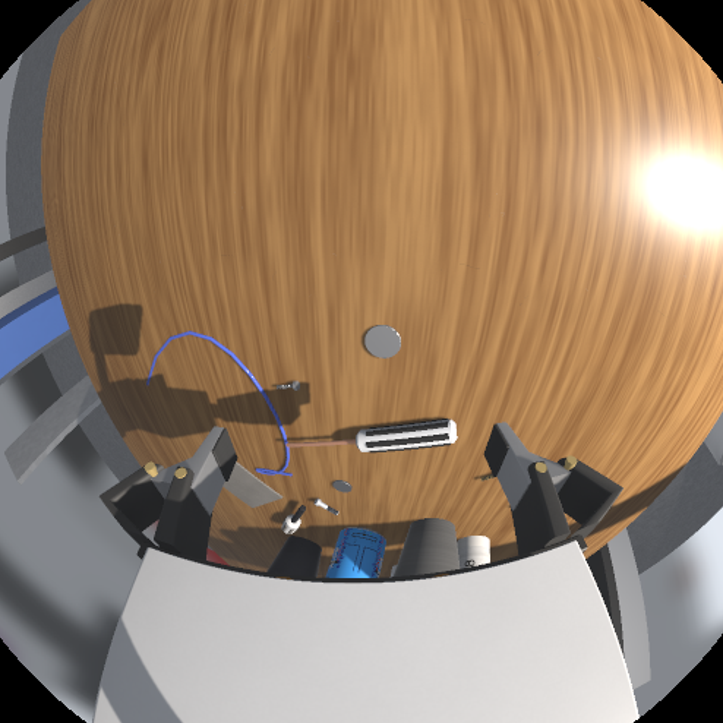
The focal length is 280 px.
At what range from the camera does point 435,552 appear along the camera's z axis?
0.242 metres

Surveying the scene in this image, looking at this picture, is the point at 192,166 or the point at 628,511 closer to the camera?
the point at 192,166

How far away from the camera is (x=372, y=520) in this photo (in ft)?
1.030

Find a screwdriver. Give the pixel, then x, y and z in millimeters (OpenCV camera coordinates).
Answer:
(398, 436), at (28, 56, 205)

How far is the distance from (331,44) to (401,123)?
0.238ft

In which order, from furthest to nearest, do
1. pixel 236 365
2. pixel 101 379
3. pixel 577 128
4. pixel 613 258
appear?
pixel 101 379 > pixel 236 365 > pixel 613 258 > pixel 577 128

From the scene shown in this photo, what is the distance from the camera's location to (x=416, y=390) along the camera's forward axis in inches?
7.83

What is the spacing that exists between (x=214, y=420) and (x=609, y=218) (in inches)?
15.12

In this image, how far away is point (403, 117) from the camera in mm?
111

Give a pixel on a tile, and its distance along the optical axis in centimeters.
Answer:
[249,488], 33.9 centimeters

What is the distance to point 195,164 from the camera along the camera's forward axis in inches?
5.58

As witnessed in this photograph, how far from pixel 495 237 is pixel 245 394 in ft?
0.761

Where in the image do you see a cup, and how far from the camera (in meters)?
(429, 548), 0.248 meters

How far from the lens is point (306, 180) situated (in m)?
0.140

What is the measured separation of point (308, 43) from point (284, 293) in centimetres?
17.3

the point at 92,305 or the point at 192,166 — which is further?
the point at 92,305

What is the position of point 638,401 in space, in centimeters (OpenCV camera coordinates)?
(23.6, 3.5, 15.7)

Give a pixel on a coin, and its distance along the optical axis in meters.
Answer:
(382, 341), 0.183 meters

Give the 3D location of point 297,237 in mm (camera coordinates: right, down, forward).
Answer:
(-39, -76, 160)

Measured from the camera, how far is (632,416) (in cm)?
16.5

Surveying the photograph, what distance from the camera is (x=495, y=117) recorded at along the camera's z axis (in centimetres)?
9.9

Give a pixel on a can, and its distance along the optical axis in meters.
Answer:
(357, 553), 0.293 meters
